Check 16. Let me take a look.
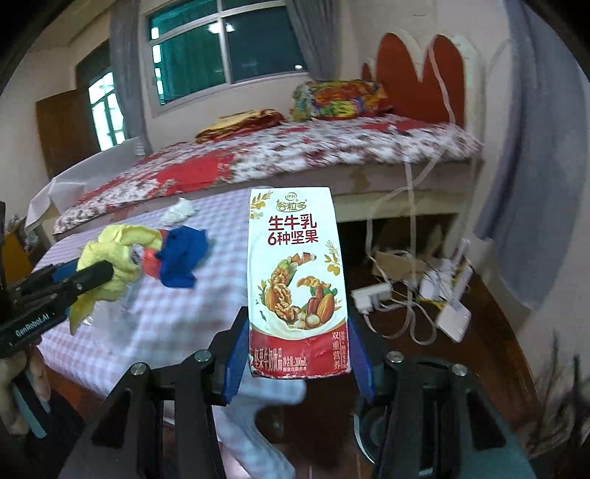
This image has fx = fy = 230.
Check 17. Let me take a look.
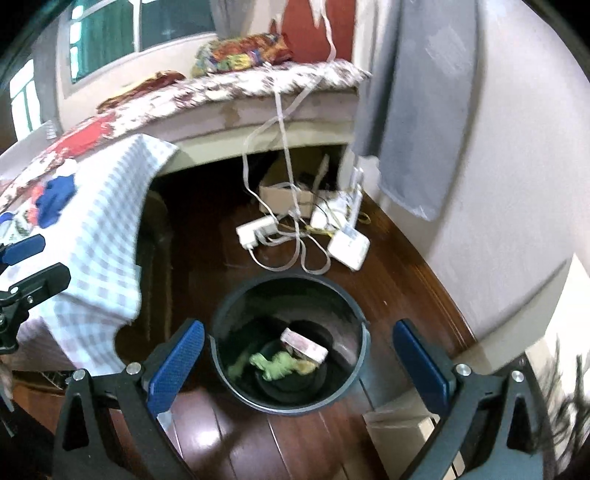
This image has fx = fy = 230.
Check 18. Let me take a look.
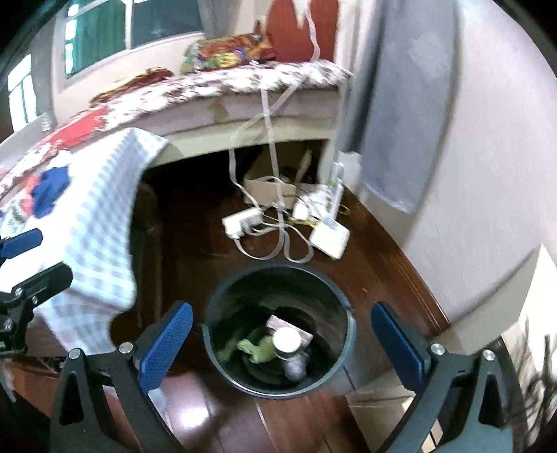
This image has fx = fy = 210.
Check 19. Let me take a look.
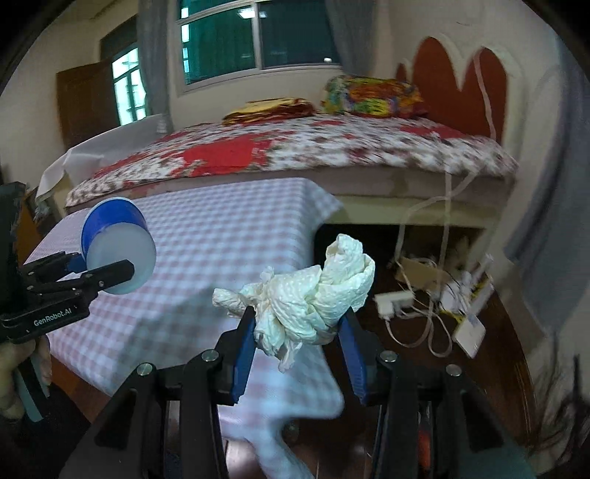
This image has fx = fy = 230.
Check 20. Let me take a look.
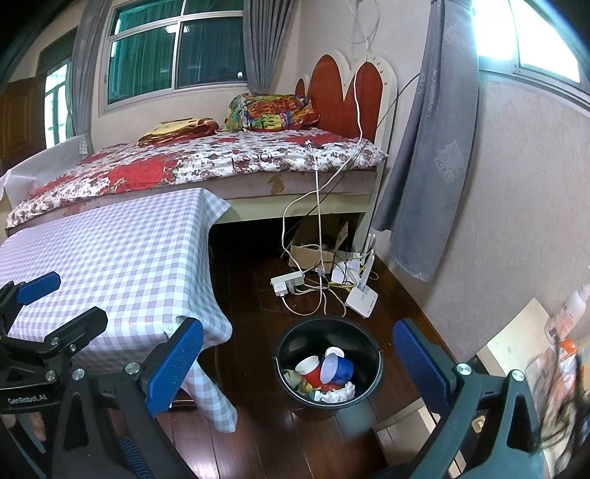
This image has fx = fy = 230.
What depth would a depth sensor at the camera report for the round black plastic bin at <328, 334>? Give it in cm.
about 56.9 centimeters
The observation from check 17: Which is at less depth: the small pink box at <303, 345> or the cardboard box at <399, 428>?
the cardboard box
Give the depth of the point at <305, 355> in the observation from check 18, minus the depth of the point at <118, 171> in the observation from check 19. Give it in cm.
-20.3 centimeters
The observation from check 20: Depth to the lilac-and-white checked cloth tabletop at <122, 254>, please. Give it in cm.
about 37.2 centimeters
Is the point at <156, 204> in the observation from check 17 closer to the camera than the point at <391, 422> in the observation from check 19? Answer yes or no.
no
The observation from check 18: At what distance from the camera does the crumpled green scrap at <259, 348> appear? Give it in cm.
about 46.2 centimeters
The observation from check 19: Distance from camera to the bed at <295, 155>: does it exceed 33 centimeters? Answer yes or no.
yes
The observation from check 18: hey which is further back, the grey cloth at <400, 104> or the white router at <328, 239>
the white router
